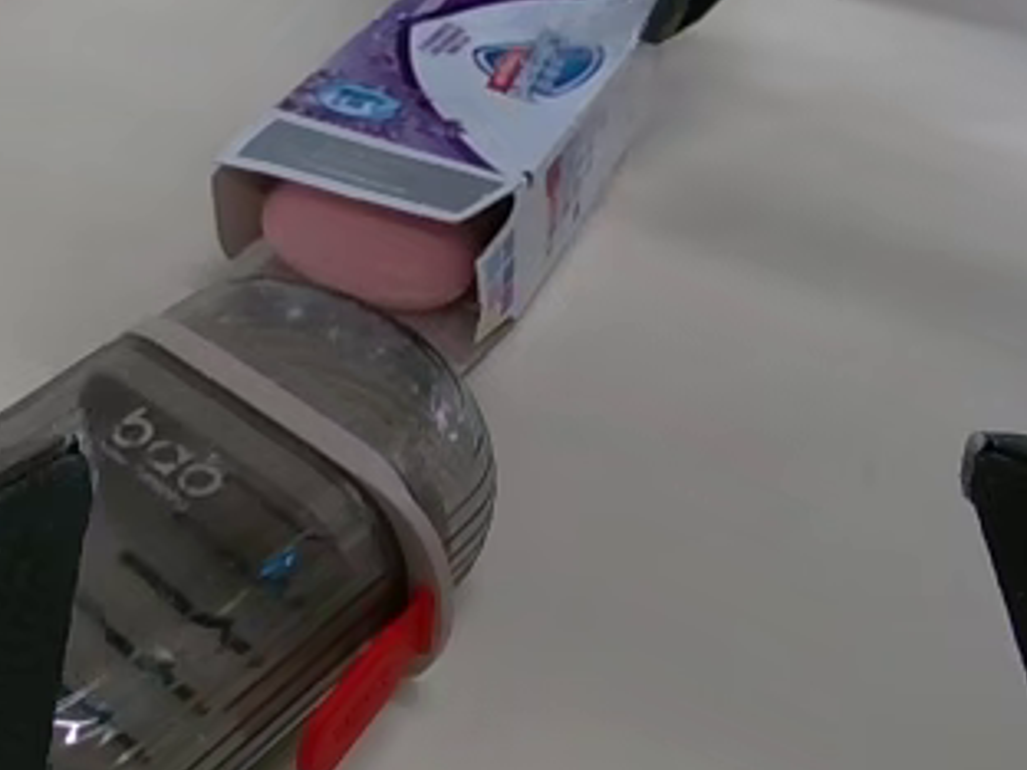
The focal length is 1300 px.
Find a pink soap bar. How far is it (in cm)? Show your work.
Location: (403, 261)
Edge pixels: (266, 227), (473, 281)
Size in pixels = √((473 − 266)² + (281 − 227)²) = 214 px
True size ≈ 4.6 cm
Distance from the camera = focal length × true size / size in pixels = 1300 × 4.6 / 214 = 27.9 cm
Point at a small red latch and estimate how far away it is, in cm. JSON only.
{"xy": [390, 656], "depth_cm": 19.6}
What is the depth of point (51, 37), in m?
0.39
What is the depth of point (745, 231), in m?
0.33
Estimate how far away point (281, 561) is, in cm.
18.7
